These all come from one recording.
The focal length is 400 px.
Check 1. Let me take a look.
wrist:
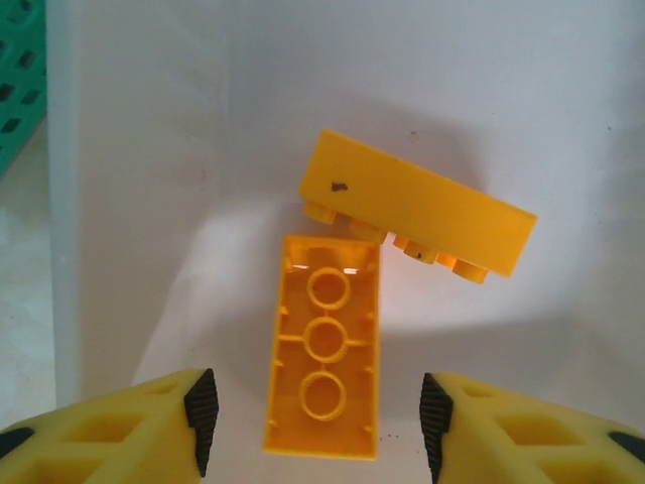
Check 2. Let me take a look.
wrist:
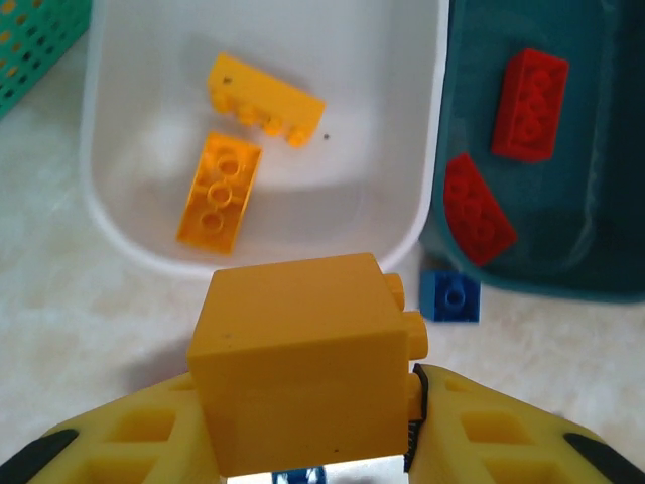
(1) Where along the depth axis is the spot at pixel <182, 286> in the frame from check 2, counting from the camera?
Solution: 0.241 m.
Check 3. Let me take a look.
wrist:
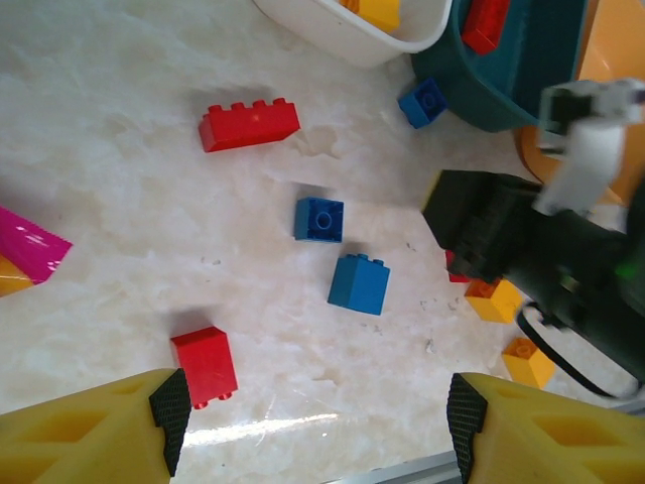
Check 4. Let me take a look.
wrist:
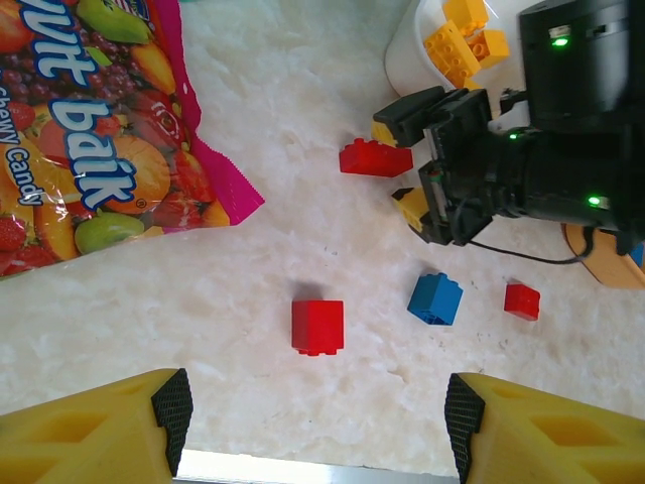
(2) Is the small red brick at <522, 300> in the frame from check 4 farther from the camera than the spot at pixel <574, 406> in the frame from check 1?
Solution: Yep.
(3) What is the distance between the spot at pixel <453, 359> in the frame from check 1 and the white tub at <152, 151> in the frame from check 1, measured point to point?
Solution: 0.122 m.
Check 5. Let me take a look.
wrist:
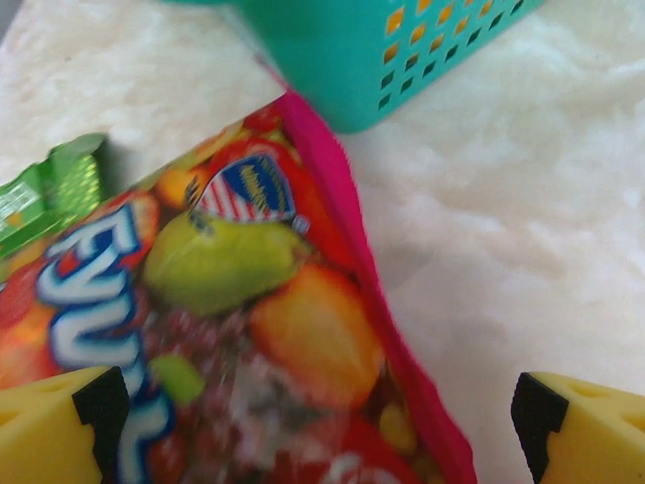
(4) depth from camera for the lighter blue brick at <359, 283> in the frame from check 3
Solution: 0.302 m.
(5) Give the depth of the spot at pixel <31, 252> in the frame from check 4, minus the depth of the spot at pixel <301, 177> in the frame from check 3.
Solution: -0.090 m.
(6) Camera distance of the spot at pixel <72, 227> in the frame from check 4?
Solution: 0.231 m.
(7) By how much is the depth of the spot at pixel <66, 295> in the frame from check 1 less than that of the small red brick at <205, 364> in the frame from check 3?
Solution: 0.168 m.
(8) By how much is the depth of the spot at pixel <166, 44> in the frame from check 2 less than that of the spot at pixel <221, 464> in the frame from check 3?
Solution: 0.047 m.
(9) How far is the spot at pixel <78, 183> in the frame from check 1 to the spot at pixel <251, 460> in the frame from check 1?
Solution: 0.127 m.
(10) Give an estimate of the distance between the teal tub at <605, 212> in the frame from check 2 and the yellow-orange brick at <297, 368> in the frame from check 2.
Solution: 0.294 m.
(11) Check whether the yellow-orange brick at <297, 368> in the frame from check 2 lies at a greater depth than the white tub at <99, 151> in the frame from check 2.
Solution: Nope.
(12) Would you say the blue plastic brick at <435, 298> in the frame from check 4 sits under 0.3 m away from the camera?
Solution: Nope.
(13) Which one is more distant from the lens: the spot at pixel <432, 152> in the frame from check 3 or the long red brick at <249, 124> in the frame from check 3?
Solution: The spot at pixel <432, 152> in the frame from check 3.
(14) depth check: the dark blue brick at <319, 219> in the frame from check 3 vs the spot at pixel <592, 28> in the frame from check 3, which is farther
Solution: The spot at pixel <592, 28> in the frame from check 3.
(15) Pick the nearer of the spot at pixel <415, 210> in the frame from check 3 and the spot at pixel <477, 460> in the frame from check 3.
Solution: The spot at pixel <477, 460> in the frame from check 3.
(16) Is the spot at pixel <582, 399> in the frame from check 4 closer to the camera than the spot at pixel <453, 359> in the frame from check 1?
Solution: Nope.
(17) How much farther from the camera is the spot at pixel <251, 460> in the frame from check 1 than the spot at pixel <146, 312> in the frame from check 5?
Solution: 0.049 m.
